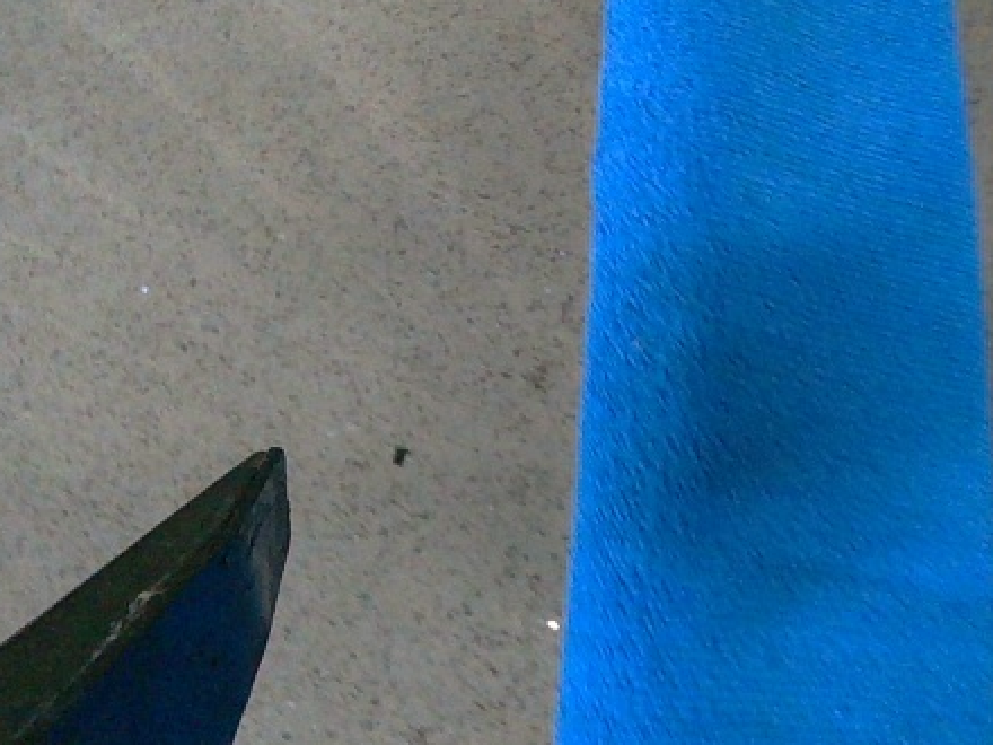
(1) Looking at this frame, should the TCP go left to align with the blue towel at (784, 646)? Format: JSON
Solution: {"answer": false}
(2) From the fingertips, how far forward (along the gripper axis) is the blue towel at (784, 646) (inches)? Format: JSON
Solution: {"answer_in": 1.4}
